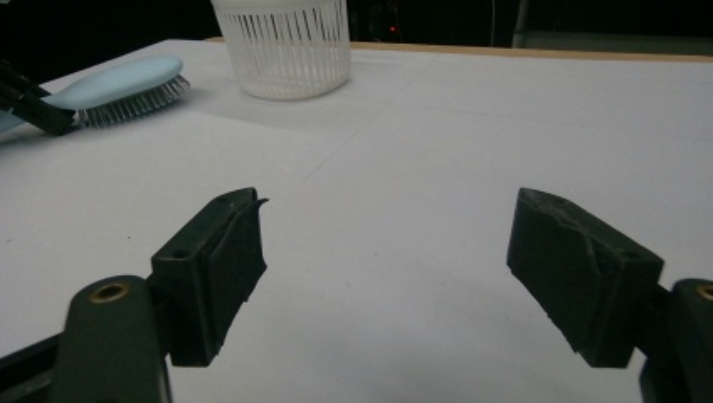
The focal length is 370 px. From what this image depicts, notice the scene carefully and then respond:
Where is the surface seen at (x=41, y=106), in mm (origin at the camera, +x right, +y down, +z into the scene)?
(-290, -87, 334)

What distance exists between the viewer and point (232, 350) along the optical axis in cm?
15.3

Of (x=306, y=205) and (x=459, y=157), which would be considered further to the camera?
(x=459, y=157)

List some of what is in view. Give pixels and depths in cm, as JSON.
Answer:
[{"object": "brush", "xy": [118, 86], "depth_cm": 35.3}]

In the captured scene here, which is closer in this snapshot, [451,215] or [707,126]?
[451,215]

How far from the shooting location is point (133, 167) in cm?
29.0

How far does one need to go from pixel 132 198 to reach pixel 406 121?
0.21m

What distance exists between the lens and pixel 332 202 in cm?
22.7

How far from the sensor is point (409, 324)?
15.4 centimetres

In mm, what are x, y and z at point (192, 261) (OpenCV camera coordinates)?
(-29, 11, 65)

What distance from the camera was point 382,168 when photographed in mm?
251

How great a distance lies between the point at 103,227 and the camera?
0.757ft

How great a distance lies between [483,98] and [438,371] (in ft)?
0.84

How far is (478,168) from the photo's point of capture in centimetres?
23.9

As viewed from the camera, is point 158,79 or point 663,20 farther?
point 663,20

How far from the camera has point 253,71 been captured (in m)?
0.35

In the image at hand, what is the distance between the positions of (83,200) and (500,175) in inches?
11.31

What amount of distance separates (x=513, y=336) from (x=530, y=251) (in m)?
0.07
